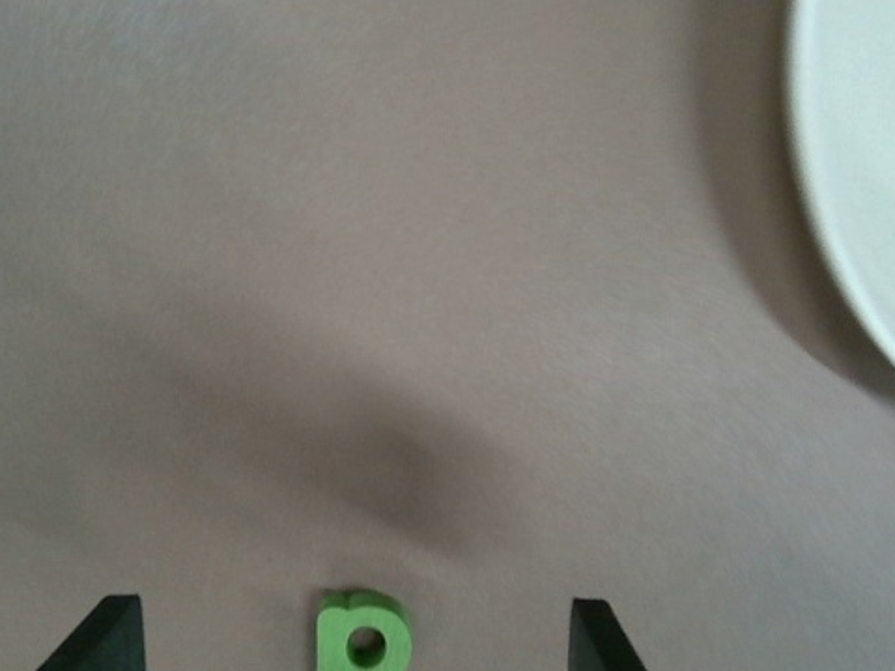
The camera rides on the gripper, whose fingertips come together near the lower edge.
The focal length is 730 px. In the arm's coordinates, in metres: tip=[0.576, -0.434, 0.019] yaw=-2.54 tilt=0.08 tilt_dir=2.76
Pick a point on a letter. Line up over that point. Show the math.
Letter: at (355, 651)
Going straight down, the gripper lands at: (358, 597)
Offset right in the picture: about -0.001 m
Offset up in the picture: about -0.017 m
Picture right, in the arm's axes = (cos(yaw), sin(yaw)) = (cos(-2.54), sin(-2.54)) = (-0.824, -0.566)
Picture up, in the arm's axes = (-sin(yaw), cos(yaw)) = (0.566, -0.824)
Move = offset right * picture right + offset up * picture up = -0.001 * (-0.824, -0.566) + (-0.017) * (0.566, -0.824) = (-0.009, 0.015) m
New position = tip + move = (0.576, -0.434) + (-0.009, 0.015) = (0.567, -0.419) m
Distance to move = sqrt((-0.009)^2 + 0.015^2) = 0.017 m
Lined up to begin with (within 0.02 m)? 0.017 < 0.02, so yes
